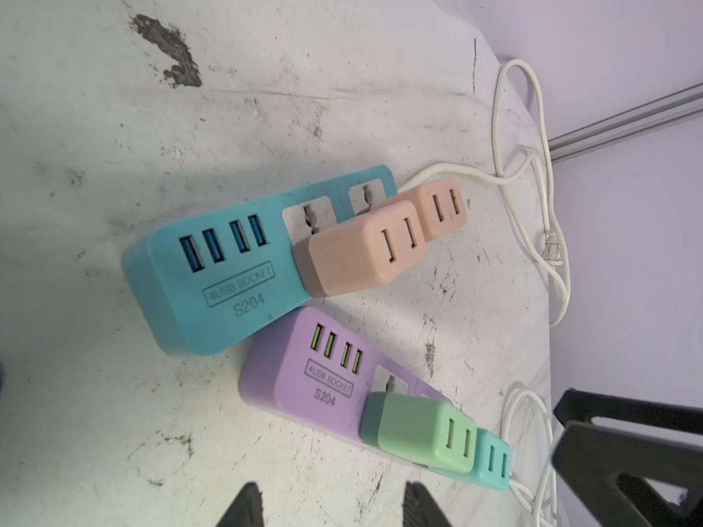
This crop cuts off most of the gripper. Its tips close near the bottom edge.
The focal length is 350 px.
Need to know: does aligning with the purple socket strip at column 290, row 387 require a leftward move of the jaws?
yes

How far forward is the purple socket strip at column 290, row 387, measured from the fingertips along where the gripper points, in centimetres?
6.4

